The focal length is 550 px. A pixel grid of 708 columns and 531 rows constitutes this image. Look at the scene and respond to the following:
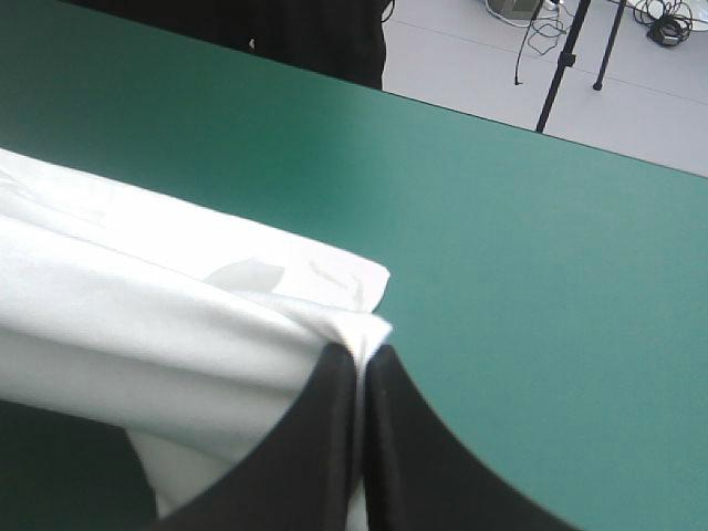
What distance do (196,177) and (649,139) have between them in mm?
1834

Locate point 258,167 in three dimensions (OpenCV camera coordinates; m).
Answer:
(-0.064, -0.049, 0.371)

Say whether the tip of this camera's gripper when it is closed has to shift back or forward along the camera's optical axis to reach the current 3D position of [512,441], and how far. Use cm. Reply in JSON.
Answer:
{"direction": "forward", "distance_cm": 15.6}

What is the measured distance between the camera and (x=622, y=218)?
40.0cm

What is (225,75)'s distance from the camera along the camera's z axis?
427 mm

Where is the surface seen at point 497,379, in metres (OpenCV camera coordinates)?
(0.079, 0.076, 0.299)

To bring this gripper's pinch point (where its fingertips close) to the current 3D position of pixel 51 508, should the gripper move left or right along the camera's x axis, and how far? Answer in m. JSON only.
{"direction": "left", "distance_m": 0.124}

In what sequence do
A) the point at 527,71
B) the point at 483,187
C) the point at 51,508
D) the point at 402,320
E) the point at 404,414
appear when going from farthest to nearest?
1. the point at 527,71
2. the point at 483,187
3. the point at 402,320
4. the point at 51,508
5. the point at 404,414

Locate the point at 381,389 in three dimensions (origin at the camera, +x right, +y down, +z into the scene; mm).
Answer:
(5, 26, 96)

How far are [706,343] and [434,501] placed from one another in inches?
13.61

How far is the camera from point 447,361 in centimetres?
30.2

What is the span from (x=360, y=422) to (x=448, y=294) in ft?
0.768

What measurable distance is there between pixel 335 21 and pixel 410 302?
416 millimetres

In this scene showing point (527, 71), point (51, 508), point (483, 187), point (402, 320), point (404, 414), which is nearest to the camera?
point (404, 414)

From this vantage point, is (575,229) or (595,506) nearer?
(595,506)

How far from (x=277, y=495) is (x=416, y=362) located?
23.9cm

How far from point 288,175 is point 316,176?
20 millimetres

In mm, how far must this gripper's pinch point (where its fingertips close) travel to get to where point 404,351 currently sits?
183

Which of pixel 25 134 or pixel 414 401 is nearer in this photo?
pixel 414 401

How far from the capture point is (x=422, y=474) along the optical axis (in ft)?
0.236

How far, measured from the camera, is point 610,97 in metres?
1.933

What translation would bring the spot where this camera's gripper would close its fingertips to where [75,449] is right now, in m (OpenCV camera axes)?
(-0.123, 0.060, 0.120)

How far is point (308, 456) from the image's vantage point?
76 millimetres

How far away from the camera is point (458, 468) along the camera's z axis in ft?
0.241

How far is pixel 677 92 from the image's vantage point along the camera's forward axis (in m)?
2.033

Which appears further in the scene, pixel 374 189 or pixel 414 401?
pixel 374 189

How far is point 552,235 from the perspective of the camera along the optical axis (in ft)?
1.238
